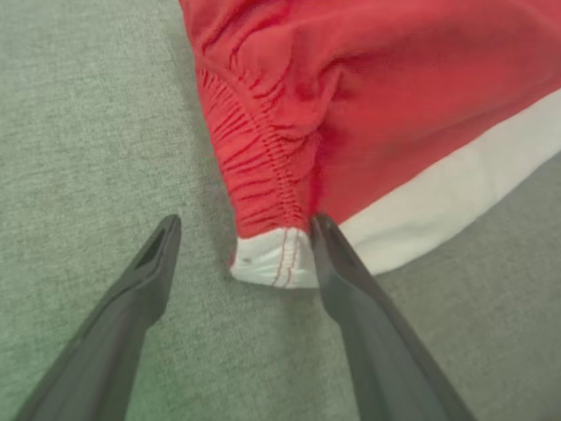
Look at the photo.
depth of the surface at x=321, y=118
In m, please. 0.093
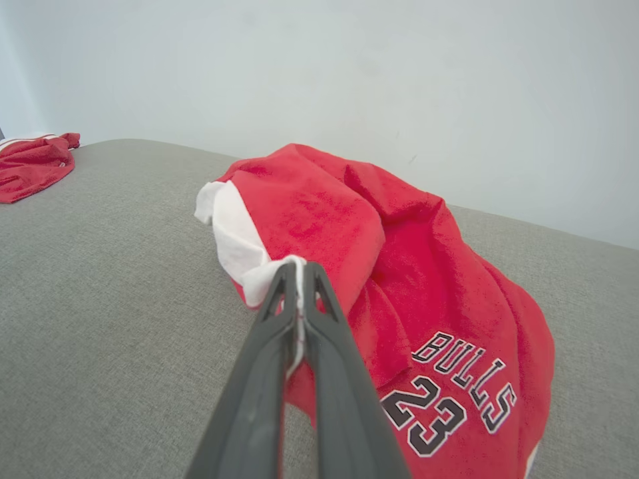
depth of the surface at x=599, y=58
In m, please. 0.402
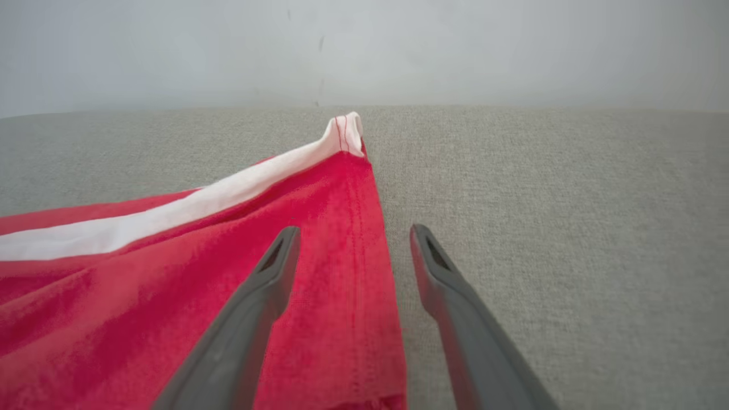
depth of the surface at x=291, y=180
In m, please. 0.191
